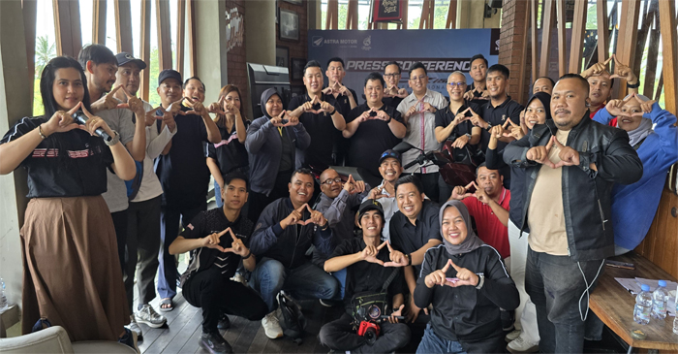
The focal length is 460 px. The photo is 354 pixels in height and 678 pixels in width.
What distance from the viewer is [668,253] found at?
263 centimetres

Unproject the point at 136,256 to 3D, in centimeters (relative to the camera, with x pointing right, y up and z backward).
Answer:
(-142, -56, -320)

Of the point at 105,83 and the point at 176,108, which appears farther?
the point at 176,108

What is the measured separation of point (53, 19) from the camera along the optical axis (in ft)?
11.5

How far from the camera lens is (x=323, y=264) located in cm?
348

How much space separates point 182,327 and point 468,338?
203 cm

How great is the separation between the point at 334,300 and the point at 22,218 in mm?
2115

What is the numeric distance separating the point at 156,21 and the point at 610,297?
5196 mm

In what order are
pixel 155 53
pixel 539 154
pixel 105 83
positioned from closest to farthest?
pixel 539 154 < pixel 105 83 < pixel 155 53

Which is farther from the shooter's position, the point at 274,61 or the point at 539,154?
the point at 274,61

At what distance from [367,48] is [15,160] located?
7409 millimetres

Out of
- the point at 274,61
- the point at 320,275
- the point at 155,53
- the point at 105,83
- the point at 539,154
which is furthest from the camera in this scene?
the point at 274,61

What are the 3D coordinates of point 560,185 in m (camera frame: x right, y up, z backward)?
(1.13, -0.04, -2.35)

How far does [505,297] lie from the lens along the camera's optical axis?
2543 mm

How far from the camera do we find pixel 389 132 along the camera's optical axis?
13.1ft

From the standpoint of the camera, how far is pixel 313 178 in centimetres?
355

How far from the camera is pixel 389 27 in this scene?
504 inches

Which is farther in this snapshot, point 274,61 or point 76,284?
point 274,61

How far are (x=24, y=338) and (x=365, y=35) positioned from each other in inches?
315

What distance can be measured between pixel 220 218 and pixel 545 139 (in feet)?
6.99

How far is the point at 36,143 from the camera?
2199 millimetres

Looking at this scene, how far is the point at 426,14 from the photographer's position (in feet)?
39.2

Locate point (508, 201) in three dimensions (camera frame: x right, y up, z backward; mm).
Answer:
(1226, -176, -3322)
